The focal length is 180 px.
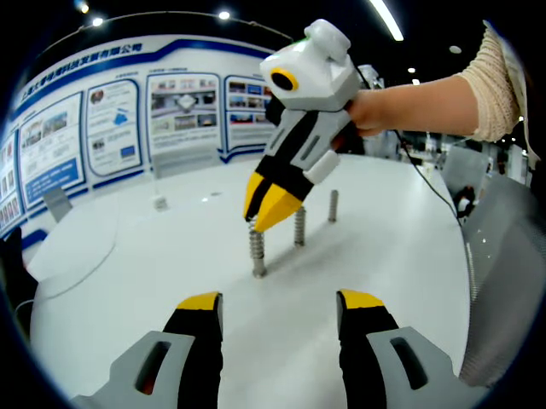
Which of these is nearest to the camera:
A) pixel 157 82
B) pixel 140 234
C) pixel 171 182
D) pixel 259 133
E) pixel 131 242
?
pixel 131 242

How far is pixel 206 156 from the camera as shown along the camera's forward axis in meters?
1.042

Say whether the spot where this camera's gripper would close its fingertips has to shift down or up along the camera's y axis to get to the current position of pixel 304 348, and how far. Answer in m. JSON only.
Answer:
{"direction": "down", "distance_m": 0.056}

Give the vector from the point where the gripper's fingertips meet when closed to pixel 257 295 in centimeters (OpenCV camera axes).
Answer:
(-2.4, 3.2, 5.8)

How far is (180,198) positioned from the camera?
48.6cm

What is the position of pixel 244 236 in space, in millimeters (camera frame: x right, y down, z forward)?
(-52, 45, 287)

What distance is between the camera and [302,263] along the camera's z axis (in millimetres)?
220

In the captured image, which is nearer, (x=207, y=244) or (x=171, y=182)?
(x=207, y=244)

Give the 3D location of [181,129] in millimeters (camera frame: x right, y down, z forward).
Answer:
(-1117, -936, 1767)

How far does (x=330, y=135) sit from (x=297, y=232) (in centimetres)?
15.2

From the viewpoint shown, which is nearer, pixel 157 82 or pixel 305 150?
pixel 305 150

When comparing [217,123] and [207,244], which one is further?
[217,123]

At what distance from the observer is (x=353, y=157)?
1.390 metres

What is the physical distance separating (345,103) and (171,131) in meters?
2.171

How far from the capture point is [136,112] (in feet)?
4.347

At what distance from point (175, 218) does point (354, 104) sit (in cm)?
38.6

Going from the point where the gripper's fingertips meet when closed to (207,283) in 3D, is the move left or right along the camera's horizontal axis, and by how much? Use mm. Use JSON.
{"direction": "left", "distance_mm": 83}

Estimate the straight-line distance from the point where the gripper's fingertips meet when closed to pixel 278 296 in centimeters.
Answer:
6.5

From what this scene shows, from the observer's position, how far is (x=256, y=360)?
0.104m

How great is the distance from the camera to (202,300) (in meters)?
0.086

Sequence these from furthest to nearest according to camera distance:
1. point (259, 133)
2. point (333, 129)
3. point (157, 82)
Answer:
point (259, 133) → point (157, 82) → point (333, 129)

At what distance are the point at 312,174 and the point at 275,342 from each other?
0.143 meters

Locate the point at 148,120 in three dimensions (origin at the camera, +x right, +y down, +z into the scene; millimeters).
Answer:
(-1425, -979, 1456)

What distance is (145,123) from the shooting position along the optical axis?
57.03 inches

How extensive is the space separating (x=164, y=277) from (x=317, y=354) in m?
0.197

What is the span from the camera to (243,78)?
2.050 metres

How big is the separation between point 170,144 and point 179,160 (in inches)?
44.85
